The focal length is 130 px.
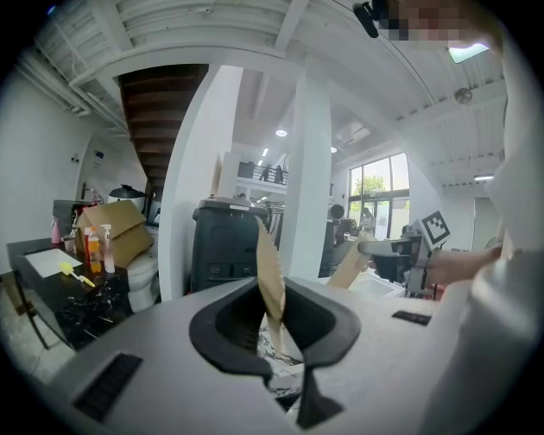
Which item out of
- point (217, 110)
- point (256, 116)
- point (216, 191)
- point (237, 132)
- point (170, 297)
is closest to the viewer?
point (170, 297)

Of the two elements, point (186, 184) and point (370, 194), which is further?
point (370, 194)

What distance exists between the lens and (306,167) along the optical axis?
753 millimetres

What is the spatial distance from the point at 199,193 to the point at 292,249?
3.861ft

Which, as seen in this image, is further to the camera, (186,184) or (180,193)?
(186,184)

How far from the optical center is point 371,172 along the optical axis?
183.25 inches

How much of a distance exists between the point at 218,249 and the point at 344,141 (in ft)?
16.063

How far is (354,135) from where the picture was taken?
338.3cm

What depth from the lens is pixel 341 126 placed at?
3.111 m

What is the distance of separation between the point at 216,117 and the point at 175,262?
65.49 inches

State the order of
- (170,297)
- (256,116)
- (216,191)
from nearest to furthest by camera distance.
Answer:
(170,297), (216,191), (256,116)

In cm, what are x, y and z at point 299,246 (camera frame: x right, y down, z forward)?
(16.0, 17.1, 74.6)

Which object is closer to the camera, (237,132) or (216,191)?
(216,191)

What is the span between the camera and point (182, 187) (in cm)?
85.5

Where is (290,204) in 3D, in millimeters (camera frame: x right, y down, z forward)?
(125, -84, 865)

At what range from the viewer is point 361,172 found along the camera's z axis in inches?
194.57

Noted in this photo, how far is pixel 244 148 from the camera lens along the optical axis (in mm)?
4596

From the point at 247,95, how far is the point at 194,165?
10.273 feet

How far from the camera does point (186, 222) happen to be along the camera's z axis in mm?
1041

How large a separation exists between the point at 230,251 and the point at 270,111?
4123 mm

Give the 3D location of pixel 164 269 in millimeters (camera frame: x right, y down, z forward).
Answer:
(-765, 377, 734)

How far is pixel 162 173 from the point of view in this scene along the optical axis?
7.070 feet

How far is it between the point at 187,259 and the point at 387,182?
6921 millimetres
